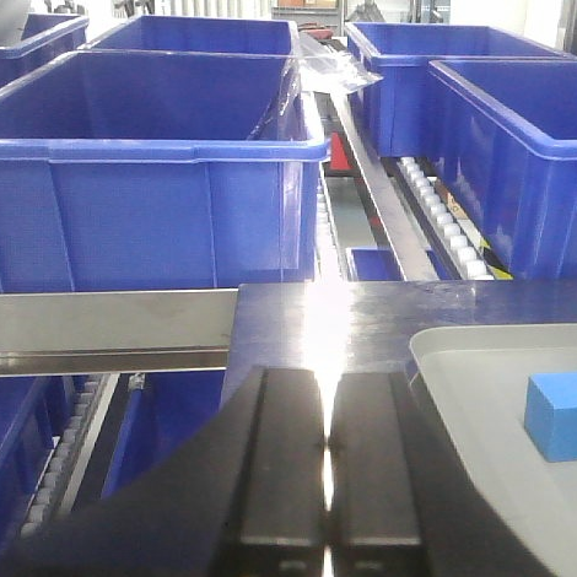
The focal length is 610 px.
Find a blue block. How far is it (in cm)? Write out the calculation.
Position in the image: (571, 411)
Edge pixels: (570, 372), (570, 459)
Apparent size = 459 - 372 = 87 px
Real size ≈ 4.7 cm
Distance = focal length × real size / apparent size = 610 × 4.7 / 87 = 33.0 cm
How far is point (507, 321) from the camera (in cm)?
49.7
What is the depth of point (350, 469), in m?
0.086
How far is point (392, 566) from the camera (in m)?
0.072
